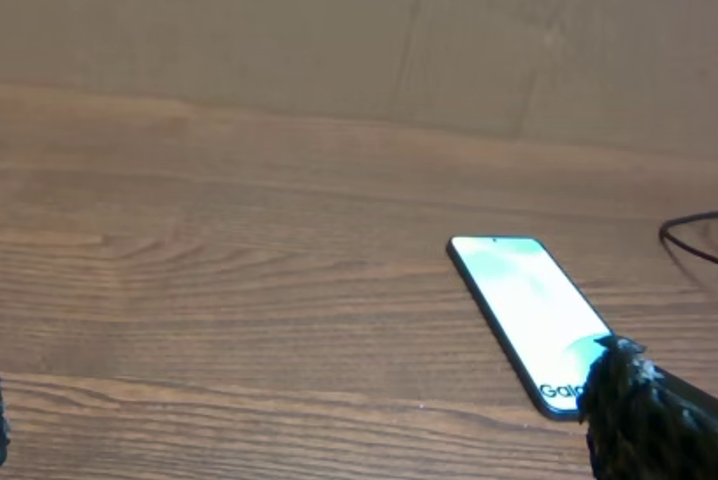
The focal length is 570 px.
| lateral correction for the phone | Right. |
